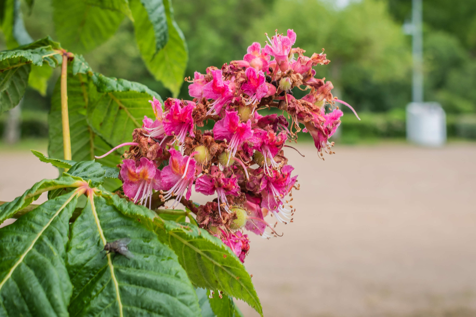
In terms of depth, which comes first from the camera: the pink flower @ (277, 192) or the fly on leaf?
fly on leaf
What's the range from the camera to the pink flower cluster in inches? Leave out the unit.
9.9
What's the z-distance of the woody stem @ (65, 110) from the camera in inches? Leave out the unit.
11.8
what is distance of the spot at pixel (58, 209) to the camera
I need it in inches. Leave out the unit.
9.4
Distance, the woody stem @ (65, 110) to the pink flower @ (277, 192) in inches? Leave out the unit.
4.2
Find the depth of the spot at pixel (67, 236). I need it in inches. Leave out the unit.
9.2
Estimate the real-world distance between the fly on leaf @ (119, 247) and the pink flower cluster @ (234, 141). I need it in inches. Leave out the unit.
2.4
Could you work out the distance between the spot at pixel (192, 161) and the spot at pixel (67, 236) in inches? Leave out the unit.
2.1
